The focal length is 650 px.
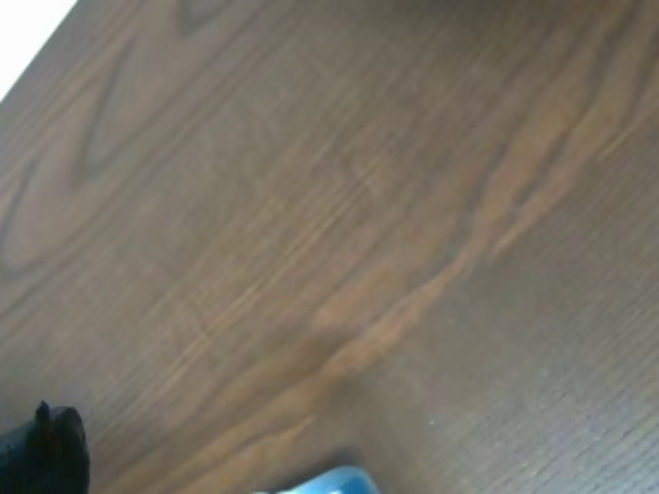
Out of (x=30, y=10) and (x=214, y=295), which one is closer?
(x=214, y=295)

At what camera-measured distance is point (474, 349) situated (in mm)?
339

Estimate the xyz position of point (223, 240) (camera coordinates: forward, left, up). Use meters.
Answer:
(0.421, 0.065, 0.005)

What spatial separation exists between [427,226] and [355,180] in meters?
0.052

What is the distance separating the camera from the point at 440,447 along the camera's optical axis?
0.346 m

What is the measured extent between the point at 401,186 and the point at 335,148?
4.9 centimetres

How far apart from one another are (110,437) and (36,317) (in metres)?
0.108

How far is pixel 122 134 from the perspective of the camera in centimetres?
46.7

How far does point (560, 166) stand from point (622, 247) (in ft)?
0.170

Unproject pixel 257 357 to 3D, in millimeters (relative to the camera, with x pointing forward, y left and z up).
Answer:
(406, 42, -67)

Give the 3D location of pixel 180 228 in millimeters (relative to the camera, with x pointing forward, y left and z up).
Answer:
(439, 96, 13)

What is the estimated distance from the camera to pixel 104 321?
0.467m

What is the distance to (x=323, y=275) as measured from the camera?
385 millimetres

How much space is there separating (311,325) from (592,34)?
224 mm

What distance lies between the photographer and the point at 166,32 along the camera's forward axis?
45.2cm

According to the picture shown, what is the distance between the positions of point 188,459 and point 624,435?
26.7cm

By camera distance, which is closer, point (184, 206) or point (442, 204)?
point (442, 204)

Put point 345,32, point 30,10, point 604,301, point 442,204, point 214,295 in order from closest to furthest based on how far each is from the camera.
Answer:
point 604,301 < point 442,204 < point 345,32 < point 214,295 < point 30,10

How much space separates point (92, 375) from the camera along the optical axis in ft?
1.543

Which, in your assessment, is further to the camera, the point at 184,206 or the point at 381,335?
the point at 184,206

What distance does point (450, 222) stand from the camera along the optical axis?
13.70 inches

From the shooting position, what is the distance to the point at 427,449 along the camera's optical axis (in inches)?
13.78

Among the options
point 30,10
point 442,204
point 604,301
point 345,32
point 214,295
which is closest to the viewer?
point 604,301
